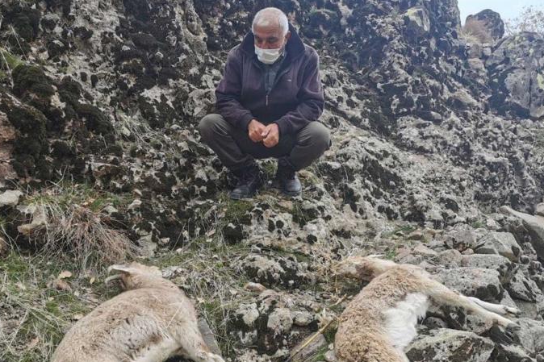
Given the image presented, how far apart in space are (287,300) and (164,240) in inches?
63.8

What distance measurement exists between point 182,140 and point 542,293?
203 inches

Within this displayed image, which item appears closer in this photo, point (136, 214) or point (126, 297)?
point (126, 297)

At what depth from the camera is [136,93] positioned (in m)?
6.18

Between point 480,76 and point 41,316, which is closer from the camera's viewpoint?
point 41,316

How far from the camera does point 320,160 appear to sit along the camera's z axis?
260 inches

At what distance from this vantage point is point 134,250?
4.50 metres

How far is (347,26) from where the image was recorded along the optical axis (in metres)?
9.79

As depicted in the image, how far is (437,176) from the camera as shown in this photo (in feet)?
24.4

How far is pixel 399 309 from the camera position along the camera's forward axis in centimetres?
347

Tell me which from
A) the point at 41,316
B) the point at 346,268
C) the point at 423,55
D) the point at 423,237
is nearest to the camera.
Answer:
the point at 41,316

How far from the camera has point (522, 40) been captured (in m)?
10.9

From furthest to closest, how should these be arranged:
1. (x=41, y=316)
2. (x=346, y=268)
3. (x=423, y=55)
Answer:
(x=423, y=55)
(x=346, y=268)
(x=41, y=316)

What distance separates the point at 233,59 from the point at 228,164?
1.33 m

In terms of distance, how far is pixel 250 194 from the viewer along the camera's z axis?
5370 millimetres

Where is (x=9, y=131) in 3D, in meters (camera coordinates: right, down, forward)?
(-2.80, -0.53, 4.51)

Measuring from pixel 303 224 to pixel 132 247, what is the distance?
2.00m

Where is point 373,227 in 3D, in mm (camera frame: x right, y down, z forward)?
(1421, 660, 5919)

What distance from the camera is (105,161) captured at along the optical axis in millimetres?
5104

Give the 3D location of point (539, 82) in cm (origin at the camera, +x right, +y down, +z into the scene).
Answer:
(676, -248, 1085)

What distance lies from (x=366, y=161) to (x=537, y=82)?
6705mm

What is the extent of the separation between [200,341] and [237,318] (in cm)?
48

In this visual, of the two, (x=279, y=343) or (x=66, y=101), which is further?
(x=66, y=101)
